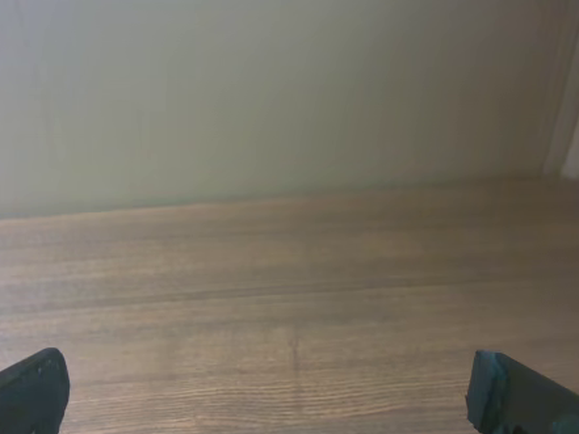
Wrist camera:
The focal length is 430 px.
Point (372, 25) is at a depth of 567 mm.
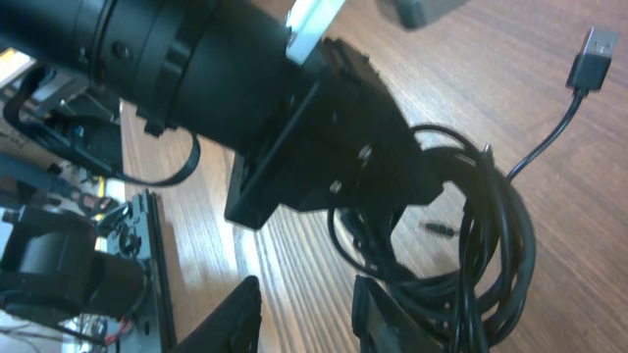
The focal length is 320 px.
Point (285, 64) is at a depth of 111 mm.
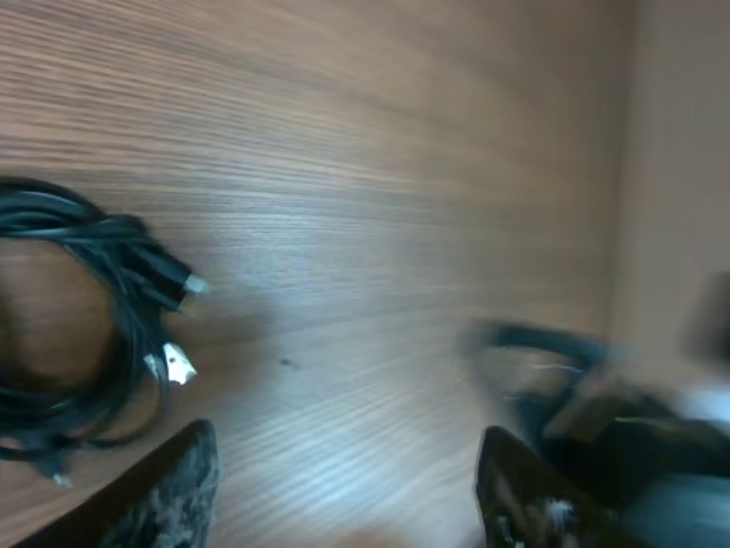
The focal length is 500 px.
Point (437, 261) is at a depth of 365 mm.
